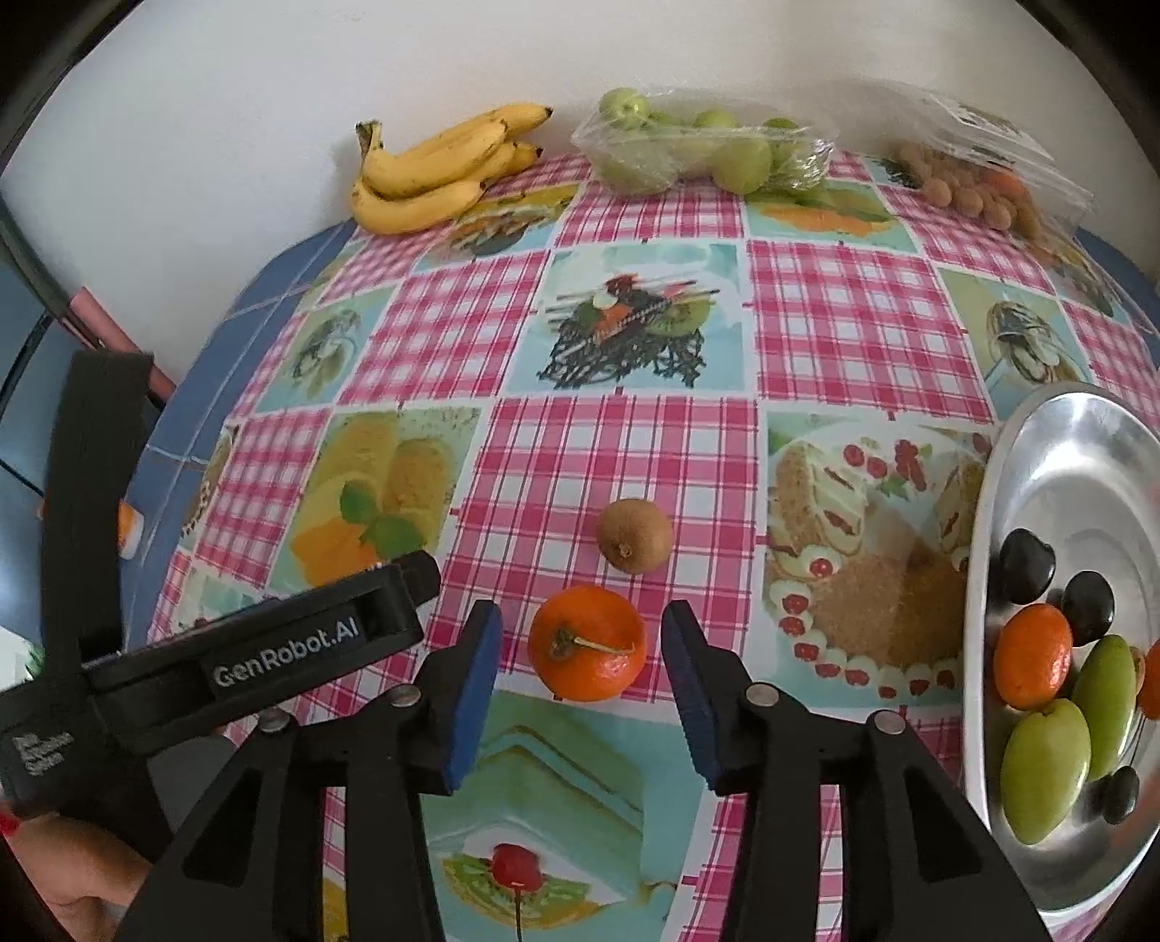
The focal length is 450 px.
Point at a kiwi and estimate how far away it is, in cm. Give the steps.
Pixel: (634, 531)
Endpoints: (596, 536), (673, 536)
Size in pixels = 673 - 596 = 77 px
Real size ~ 2.6 cm
Distance from the camera = focal length * real size / size in pixels = 450 * 2.6 / 77 = 15.2 cm
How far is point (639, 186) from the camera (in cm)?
25.5
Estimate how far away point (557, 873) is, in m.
0.114
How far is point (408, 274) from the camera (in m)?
0.303
